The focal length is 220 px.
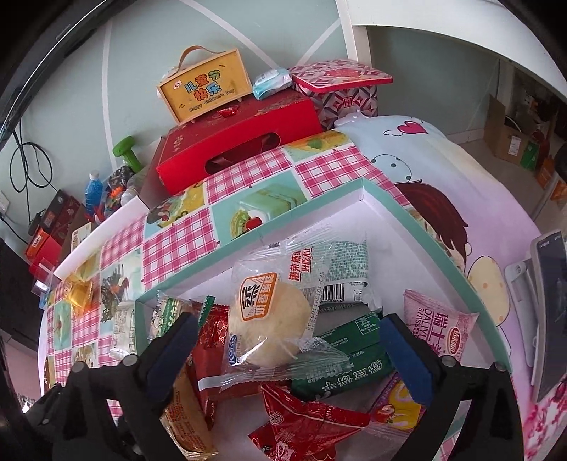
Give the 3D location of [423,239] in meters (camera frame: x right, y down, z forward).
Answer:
(0.115, -0.009, 0.158)

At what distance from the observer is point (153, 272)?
0.828ft

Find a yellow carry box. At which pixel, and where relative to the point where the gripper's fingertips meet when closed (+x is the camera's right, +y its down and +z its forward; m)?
[205, 88], offset (-0.189, -0.409, 0.245)

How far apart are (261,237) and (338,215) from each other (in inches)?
3.23

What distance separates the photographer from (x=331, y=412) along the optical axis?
0.10 m

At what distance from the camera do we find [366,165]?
0.25 metres

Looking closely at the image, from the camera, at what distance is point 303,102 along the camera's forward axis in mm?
347

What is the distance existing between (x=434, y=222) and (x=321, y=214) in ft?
0.39

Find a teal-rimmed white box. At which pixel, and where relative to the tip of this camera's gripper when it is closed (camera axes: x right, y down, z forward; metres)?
(404, 251), offset (0.106, -0.035, 0.049)

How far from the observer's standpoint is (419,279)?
16.1 cm

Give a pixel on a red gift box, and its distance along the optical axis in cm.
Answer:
(233, 142), 36.1 cm

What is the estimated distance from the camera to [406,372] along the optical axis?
0.07 m

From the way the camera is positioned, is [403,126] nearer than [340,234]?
No

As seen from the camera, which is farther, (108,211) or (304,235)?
(108,211)

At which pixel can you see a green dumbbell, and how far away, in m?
(128, 150), 0.445 m

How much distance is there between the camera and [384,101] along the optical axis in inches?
23.23

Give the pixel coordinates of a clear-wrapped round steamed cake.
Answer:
(269,319)

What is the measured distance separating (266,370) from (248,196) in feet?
0.68

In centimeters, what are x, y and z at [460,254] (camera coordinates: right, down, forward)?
(16.3, 0.4, 15.8)

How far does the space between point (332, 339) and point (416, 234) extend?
113 millimetres

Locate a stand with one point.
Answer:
(523, 307)

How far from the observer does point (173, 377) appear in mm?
70

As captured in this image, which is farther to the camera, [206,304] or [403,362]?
[206,304]
